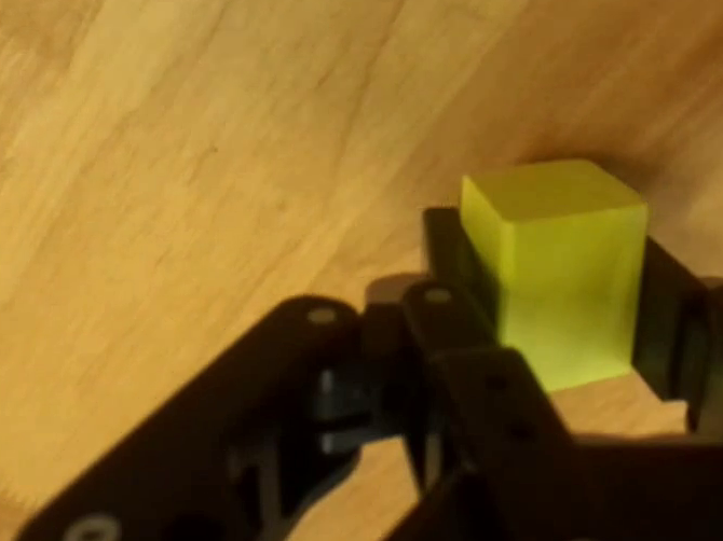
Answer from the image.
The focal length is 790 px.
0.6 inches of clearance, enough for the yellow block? no
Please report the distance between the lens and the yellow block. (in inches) About 5 inches.
